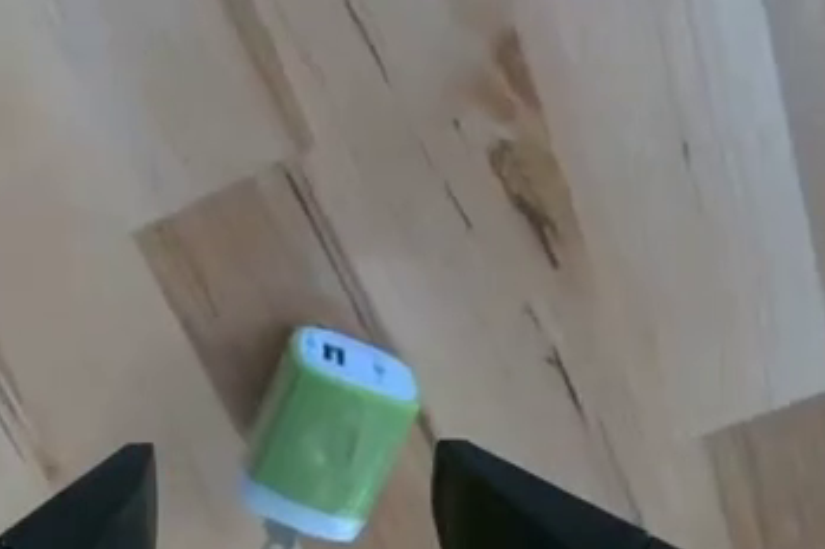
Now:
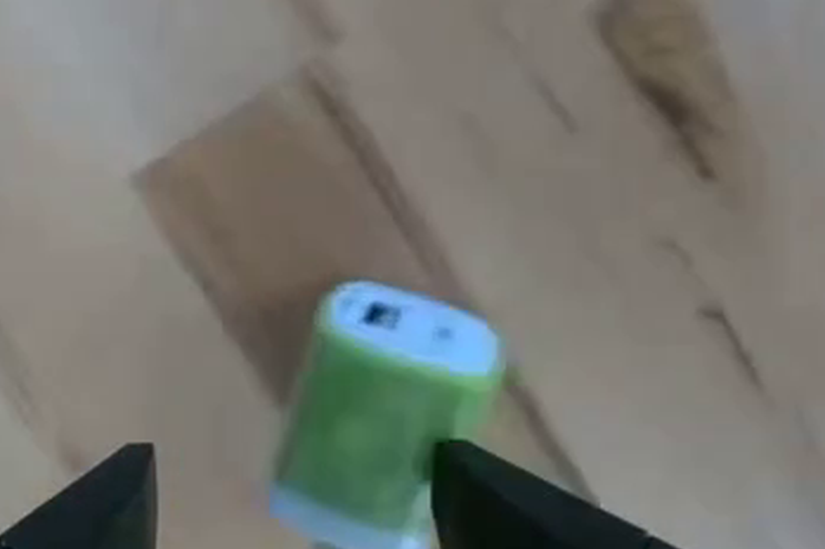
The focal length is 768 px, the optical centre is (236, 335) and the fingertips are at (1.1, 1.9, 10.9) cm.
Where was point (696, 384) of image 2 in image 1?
[540, 410]
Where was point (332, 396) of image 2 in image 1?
[301, 413]
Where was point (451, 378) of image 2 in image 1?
[389, 402]
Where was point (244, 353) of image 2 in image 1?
[211, 378]
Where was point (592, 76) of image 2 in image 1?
[486, 194]
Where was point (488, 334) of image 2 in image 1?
[406, 371]
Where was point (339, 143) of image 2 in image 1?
[303, 223]
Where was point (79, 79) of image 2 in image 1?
[97, 153]
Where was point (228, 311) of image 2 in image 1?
[201, 344]
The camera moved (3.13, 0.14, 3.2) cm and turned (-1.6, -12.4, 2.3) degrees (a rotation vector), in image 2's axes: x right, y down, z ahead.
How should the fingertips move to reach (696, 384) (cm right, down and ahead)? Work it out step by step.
In image 1: (540, 410)
Lens distortion: small
With the camera's turn undone = (540, 410) rotated by (1.6, 12.4, -2.3) degrees = (756, 379)
Shift in x = 756 - 696 = 60 px
Pixels from centre = 756 - 236 = 520 px
Depth = (focal length · move right - pixels from centre · move ahead) / shift = (768 · 3.13 - 520 · 3.2) / 60 = (2403.84 - 1664) / 60 = 739.84 / 60 = 12.3 cm
Right of the camera = (x - centre x) · depth / focal length = (696 - 236) · 12.3 / 768 = 7.4 cm
Down from the camera = (y - centre y) · depth / focal length = (384 - 335) · 12.3 / 768 = 0.8 cm
Offset = (right, down, depth) - fingertips = (7.4, 0.8, 12.3) - (1.1, 1.9, 10.9) = (6.3, -1.1, 1.4) cm
If I closed now, would that point be between the fingertips? no
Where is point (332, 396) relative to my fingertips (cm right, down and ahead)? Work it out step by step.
In image 1: (301, 413)
Lens distortion: small
With the camera's turn undone = (301, 413) rotated by (1.6, 12.4, -2.3) degrees = (477, 388)
Shift in x = 477 - 332 = 145 px
Pixels from centre = 477 - 236 = 241 px
Depth = (focal length · move right - pixels from centre · move ahead) / shift = (768 · 3.13 - 241 · 3.2) / 145 = (2403.84 - 771.2) / 145 = 1632.64 / 145 = 11.3 cm
Right of the camera = (x - centre x) · depth / focal length = (332 - 236) · 11.3 / 768 = 1.4 cm
Down from the camera = (y - centre y) · depth / focal length = (396 - 335) · 11.3 / 768 = 0.9 cm
Offset = (right, down, depth) - fingertips = (1.4, 0.9, 11.3) - (1.1, 1.9, 10.9) = (0.3, -1.0, 0.4) cm
If I closed now, would that point be between the fingertips? maybe
